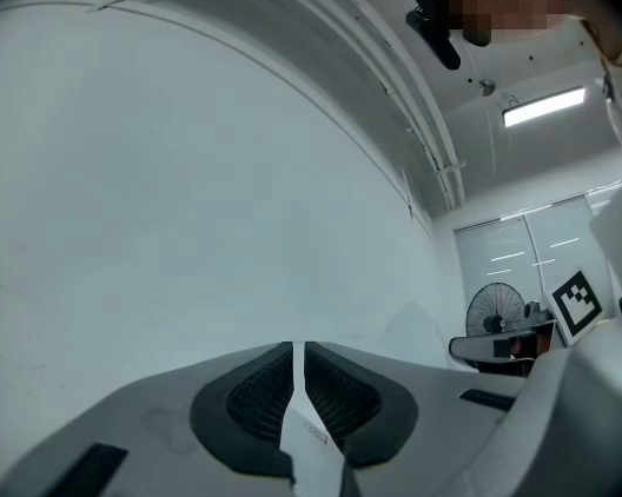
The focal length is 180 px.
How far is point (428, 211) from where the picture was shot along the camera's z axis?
104.46 inches

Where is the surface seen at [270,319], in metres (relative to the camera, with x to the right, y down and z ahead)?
(-0.093, 0.167, 0.389)

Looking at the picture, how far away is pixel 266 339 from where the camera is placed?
36.9 centimetres

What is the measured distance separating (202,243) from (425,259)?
192.5 cm

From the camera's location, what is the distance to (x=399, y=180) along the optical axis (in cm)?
169.3

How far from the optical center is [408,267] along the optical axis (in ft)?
3.822

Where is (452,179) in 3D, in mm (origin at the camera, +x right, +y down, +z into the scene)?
(1968, -953, 2058)

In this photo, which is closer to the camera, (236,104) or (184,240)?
(184,240)

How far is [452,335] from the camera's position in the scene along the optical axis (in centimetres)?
187.1

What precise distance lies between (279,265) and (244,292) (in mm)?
118

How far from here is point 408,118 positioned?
51.33 inches

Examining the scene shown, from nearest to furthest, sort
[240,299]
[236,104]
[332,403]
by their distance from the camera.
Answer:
[332,403] → [240,299] → [236,104]

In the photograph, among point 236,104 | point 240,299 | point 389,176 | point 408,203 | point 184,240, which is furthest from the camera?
point 408,203

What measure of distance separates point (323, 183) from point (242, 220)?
15.43 inches

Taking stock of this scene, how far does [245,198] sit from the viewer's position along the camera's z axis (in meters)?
0.419

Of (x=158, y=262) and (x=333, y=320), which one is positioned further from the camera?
(x=333, y=320)

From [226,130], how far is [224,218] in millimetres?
277

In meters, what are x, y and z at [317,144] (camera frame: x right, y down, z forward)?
(0.034, -0.457, 0.721)

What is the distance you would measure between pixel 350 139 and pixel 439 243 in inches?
89.20

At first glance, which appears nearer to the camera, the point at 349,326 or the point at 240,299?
the point at 240,299

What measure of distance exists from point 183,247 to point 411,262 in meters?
1.395

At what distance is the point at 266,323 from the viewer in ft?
1.248

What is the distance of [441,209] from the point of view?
256.0 cm
